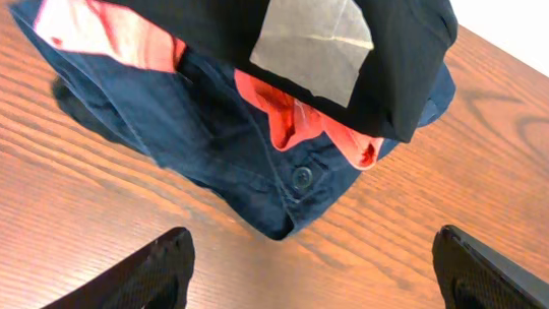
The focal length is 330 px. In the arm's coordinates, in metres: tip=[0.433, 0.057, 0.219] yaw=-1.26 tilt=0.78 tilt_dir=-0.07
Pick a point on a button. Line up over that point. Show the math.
Button: at (303, 175)
Going straight down, the gripper lands at: (227, 222)
Error right in the picture ≈ 0.039 m
Error up in the picture ≈ 0.035 m
Picture right, in the arm's axes = (cos(yaw), sin(yaw)) = (cos(-1.26), sin(-1.26)) = (0.306, -0.952)
Picture up, in the arm's axes = (-sin(yaw), cos(yaw)) = (0.952, 0.306)
Move = error right × picture right + error up × picture up = 0.039 × (0.306, -0.952) + 0.035 × (0.952, 0.306) = (0.045, -0.026) m
Goal = tip + move = (0.433, 0.057) + (0.045, -0.026) = (0.478, 0.031) m
Length of the move = √(0.045² + (-0.026)²) = 0.052 m
Lined up to begin with (within 0.02 m)? 0.052 ≥ 0.02, so no
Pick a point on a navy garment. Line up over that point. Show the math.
Navy garment: at (178, 115)
Going straight down, the gripper lands at: (227, 222)
Error right in the picture ≈ -0.046 m
Error up in the picture ≈ 0.068 m
Picture right, in the arm's axes = (cos(yaw), sin(yaw)) = (cos(-1.26), sin(-1.26)) = (0.306, -0.952)
Picture up, in the arm's axes = (-sin(yaw), cos(yaw)) = (0.952, 0.306)
Move = error right × picture right + error up × picture up = -0.046 × (0.306, -0.952) + 0.068 × (0.952, 0.306) = (0.051, 0.065) m
Goal = tip + move = (0.433, 0.057) + (0.051, 0.065) = (0.484, 0.122) m
Length of the move = √(0.051² + 0.065²) = 0.083 m
Lined up to begin with (within 0.02 m)? 0.083 ≥ 0.02, so no
